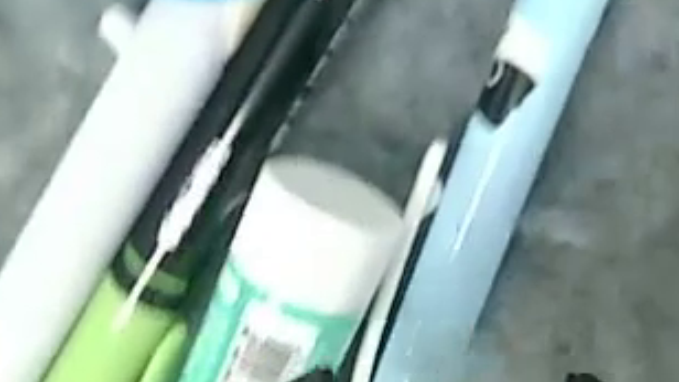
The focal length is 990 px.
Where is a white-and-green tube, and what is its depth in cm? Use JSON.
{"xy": [276, 294], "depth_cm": 12.6}
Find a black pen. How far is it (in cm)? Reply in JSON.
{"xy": [252, 142], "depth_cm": 12.8}
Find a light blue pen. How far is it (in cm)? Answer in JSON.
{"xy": [580, 9], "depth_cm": 12.2}
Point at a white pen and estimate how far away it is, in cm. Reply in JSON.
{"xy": [120, 193], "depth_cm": 13.1}
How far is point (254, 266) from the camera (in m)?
0.12
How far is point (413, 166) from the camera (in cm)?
13.6
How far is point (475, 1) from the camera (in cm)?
12.9
